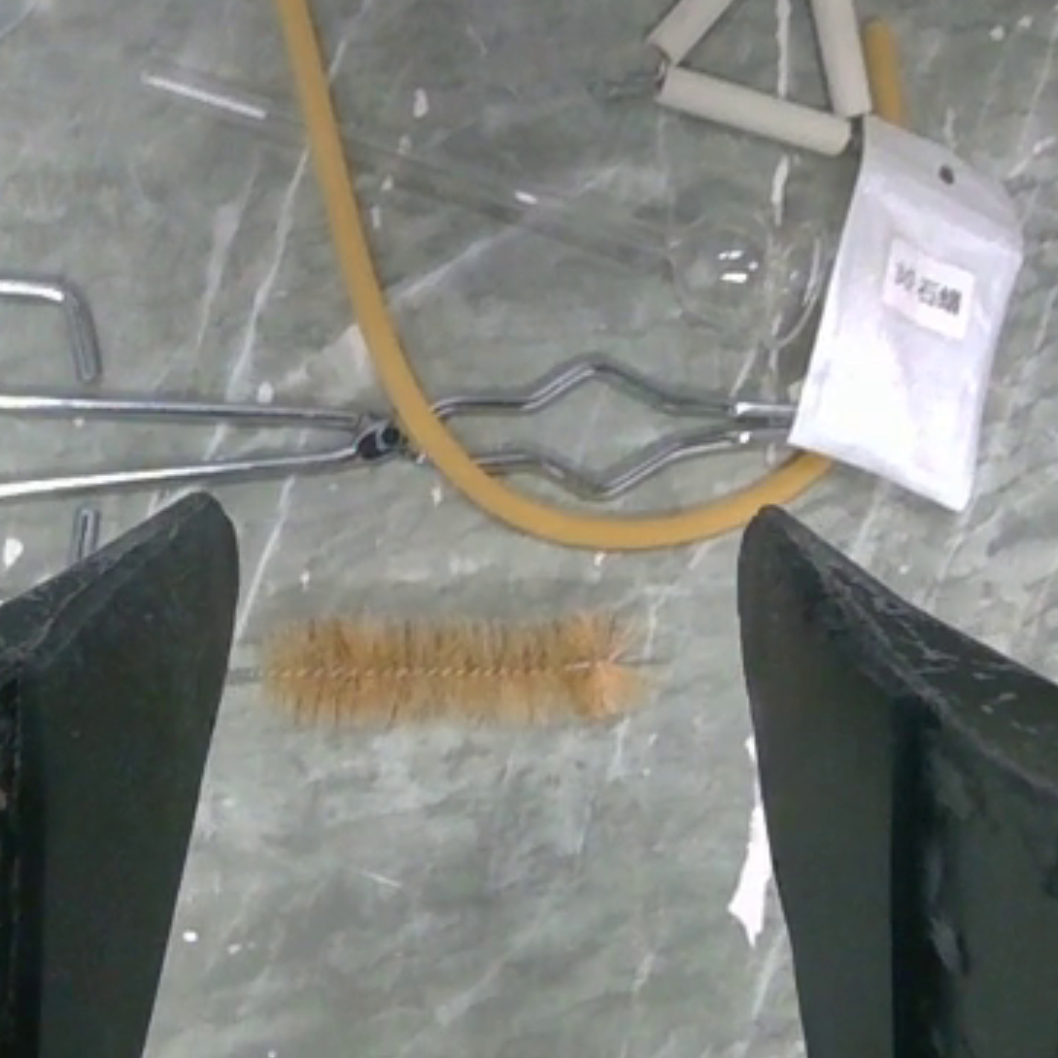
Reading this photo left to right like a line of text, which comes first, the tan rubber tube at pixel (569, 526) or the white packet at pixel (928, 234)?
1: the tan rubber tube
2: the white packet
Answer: 1
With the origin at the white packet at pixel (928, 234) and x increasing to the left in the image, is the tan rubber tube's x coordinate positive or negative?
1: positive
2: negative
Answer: 1
